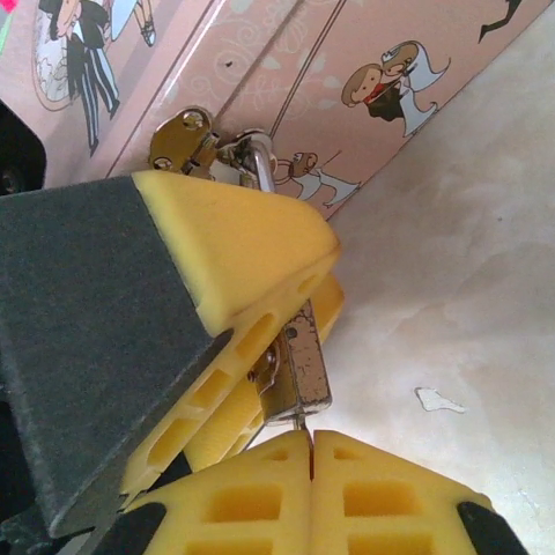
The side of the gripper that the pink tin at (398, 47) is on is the right.
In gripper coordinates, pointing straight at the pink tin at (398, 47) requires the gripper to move up.
